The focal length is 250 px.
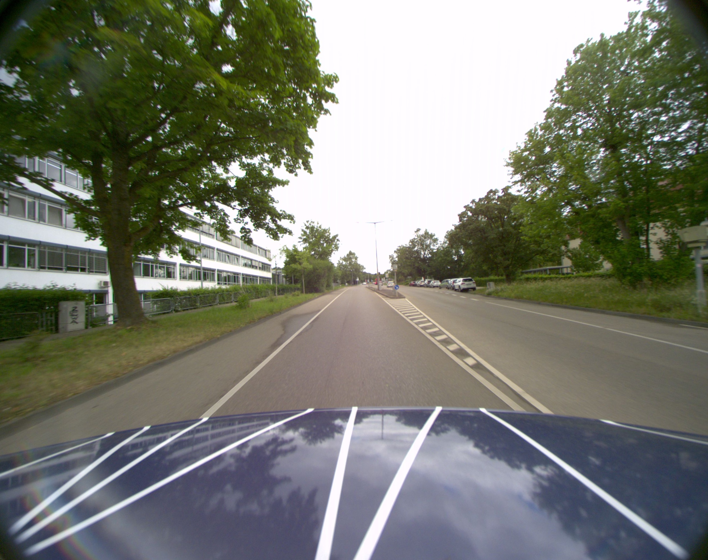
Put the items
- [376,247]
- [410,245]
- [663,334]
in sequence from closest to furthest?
[663,334]
[376,247]
[410,245]

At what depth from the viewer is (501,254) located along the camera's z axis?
24.9 meters

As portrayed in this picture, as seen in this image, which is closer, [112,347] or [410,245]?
[112,347]

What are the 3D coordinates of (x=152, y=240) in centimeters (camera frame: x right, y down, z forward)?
(-849, -178, 1042)

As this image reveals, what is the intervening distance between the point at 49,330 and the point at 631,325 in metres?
20.1

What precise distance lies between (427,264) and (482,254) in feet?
135

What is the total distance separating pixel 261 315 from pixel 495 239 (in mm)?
22628

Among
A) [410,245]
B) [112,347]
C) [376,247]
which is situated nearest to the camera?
[112,347]

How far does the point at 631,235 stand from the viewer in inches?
472

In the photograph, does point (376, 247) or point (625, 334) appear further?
point (376, 247)

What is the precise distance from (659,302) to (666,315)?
51cm

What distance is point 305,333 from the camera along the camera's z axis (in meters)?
8.31

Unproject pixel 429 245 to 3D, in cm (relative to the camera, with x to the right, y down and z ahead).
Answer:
(2067, -1033, 6908)

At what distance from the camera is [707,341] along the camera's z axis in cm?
607

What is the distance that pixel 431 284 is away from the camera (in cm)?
5124

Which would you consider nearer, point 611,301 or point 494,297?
point 611,301

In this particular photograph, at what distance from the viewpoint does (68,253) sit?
20.9 metres

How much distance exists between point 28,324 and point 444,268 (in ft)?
248

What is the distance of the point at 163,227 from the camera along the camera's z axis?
10.0m

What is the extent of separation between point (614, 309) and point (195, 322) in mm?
16290

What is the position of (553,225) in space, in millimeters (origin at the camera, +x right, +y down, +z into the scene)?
(12638, -3635, 15887)

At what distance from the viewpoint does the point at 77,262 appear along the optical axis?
79.7ft

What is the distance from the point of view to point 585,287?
1344 cm
